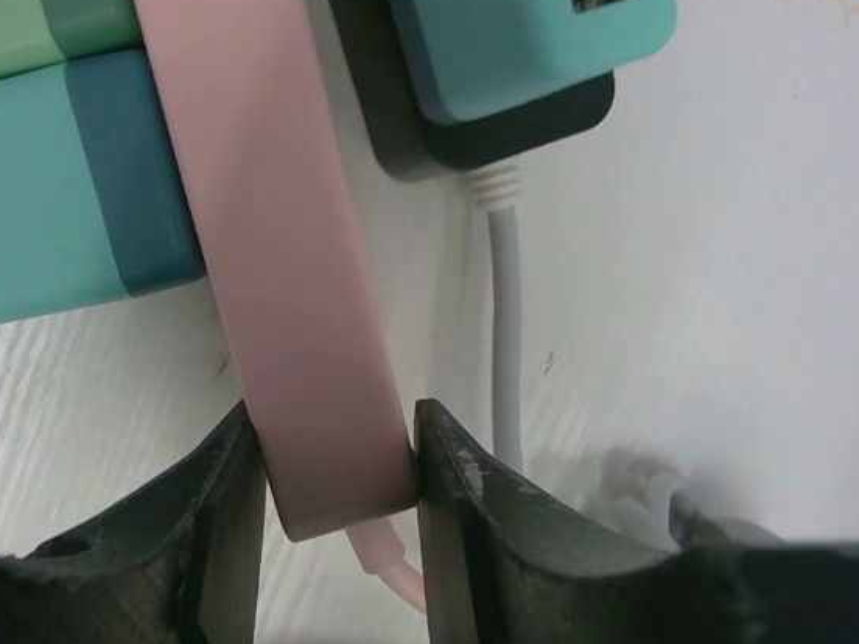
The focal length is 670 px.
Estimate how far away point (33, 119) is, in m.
0.12
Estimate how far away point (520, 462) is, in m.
0.19
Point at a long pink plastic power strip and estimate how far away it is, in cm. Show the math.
Pixel: (218, 0)
Endpoints: (203, 249), (352, 209)
Span in pixels = √((352 − 203)² + (249 − 209)²) = 154 px
Actual span ≈ 2.7 cm
Depth = focal length × actual span ÷ span in pixels = 670 × 2.7 ÷ 154 = 11.7 cm
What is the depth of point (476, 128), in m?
0.14
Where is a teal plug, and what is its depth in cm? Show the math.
Pixel: (41, 162)
Endpoints: (16, 76), (81, 305)
Span in pixels = √((81 − 16)² + (305 − 76)²) = 238 px
Actual span ≈ 4.1 cm
Depth = focal length × actual span ÷ span in pixels = 670 × 4.1 ÷ 238 = 11.5 cm
